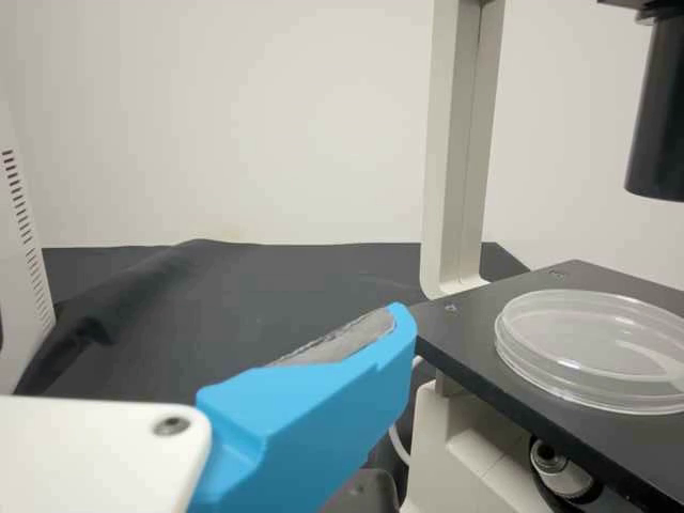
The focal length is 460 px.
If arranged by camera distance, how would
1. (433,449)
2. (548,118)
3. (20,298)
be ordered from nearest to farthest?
1. (433,449)
2. (20,298)
3. (548,118)

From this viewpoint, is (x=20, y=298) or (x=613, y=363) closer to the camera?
(x=613, y=363)

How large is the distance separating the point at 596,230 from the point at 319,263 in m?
0.539

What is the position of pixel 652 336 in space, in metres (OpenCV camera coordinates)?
(0.153, 0.040, 0.233)

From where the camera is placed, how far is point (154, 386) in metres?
0.502

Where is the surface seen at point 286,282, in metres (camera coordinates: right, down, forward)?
(-0.093, 0.046, 0.773)

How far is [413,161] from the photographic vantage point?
0.907 metres

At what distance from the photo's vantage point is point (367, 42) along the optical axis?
84.3cm

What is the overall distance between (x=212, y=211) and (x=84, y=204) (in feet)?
0.854

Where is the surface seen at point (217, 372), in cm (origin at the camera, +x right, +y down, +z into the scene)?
(-14.1, 13.2, 52.5)

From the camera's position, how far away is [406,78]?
0.858m

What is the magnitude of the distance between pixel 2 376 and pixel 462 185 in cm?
48.0

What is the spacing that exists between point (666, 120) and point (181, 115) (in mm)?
859

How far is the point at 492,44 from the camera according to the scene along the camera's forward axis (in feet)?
0.961

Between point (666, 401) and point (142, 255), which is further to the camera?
point (142, 255)

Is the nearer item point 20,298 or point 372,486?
point 372,486

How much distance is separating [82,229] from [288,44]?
1.862 feet

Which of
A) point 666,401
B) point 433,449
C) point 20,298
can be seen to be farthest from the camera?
point 20,298

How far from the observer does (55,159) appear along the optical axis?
0.934 m

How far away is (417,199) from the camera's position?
0.932 meters

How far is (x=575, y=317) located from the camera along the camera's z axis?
0.250 meters

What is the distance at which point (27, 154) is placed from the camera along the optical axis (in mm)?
932

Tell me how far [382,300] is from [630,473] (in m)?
0.545
